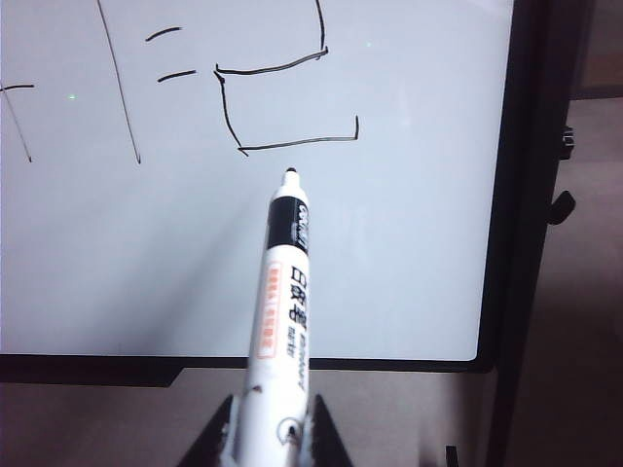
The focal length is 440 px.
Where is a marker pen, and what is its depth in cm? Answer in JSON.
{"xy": [274, 408], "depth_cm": 9.2}
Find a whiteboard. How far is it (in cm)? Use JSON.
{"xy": [130, 258], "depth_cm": 41.7}
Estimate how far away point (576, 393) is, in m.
1.143
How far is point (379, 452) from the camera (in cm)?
109.7
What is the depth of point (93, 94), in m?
0.331
